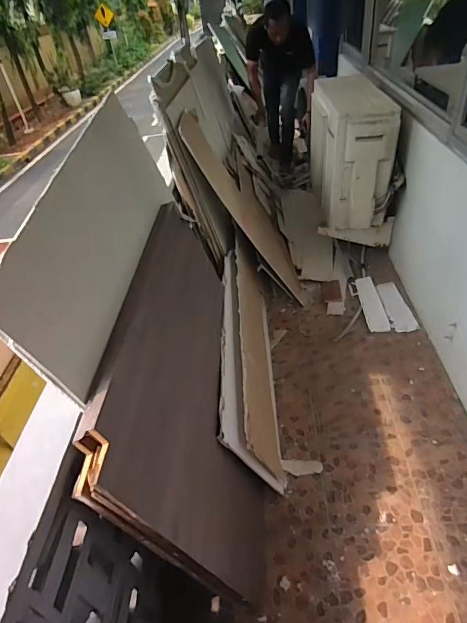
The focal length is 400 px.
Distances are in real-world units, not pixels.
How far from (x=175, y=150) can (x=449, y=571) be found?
192.9 cm

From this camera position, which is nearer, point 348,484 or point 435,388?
point 348,484

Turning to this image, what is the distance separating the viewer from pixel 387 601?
126.7cm

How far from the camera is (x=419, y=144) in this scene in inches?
80.51

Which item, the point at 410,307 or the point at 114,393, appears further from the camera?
the point at 410,307

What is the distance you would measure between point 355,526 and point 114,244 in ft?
4.272

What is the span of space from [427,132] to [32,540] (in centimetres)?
218.8

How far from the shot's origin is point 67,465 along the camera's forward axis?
32.53 inches

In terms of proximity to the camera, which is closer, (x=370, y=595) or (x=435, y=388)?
(x=370, y=595)

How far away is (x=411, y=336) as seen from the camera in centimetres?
211.5

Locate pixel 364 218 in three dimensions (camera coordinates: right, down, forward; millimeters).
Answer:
(781, -556, 2393)

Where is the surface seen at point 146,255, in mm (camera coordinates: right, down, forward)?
(-292, -186, 1343)

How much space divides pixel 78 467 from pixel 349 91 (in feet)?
6.865

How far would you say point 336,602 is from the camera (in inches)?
50.50

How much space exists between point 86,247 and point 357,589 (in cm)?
139.0

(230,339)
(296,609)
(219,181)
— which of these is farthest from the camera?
(219,181)

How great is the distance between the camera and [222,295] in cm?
185.8

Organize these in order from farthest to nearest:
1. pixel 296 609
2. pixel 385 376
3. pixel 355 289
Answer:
pixel 355 289 → pixel 385 376 → pixel 296 609

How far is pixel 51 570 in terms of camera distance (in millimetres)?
768

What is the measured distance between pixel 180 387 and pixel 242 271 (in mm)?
1015

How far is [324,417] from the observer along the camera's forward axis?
181.9cm

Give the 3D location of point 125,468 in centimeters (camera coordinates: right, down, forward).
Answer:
(-23.0, 33.3, 85.5)

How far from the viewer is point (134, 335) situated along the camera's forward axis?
3.531 feet
